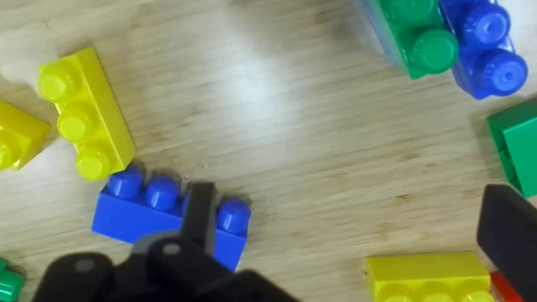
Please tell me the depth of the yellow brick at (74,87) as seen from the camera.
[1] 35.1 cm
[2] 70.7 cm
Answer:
1
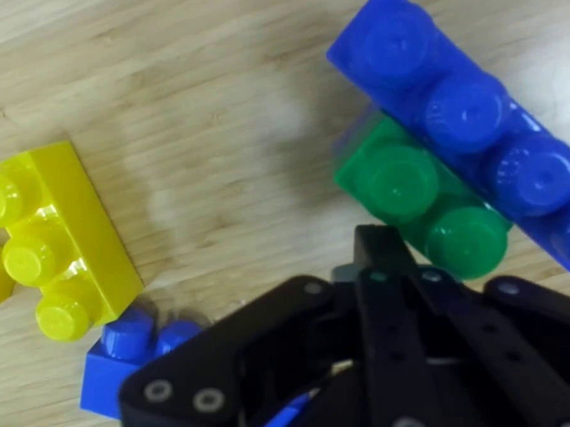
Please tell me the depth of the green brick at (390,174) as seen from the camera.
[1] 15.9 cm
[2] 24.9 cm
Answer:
1
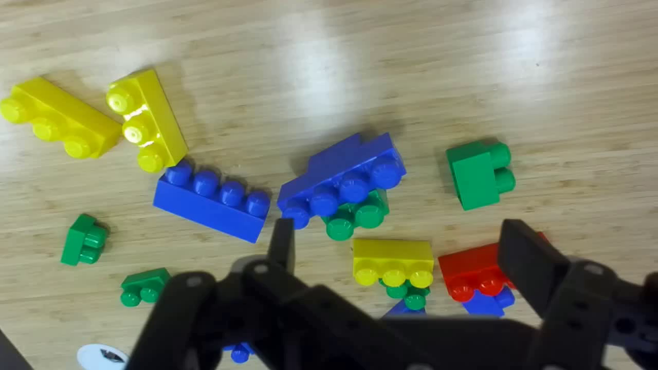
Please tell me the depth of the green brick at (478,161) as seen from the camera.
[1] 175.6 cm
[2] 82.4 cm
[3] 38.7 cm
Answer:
3
